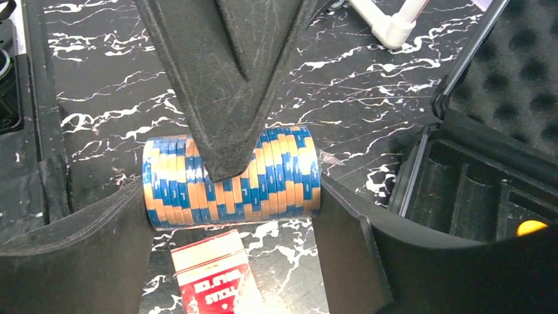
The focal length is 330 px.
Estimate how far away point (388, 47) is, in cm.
48.8
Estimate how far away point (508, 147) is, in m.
0.342
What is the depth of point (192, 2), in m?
0.098
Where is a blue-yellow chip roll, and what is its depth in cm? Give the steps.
Pixel: (284, 146)
Edges: (143, 185), (319, 169)
Size in pixels = √((319 - 143)² + (185 - 169)²) = 177 px
True size ≈ 6.6 cm
Distance = focal length × true size / size in pixels = 330 × 6.6 / 177 = 12.3 cm
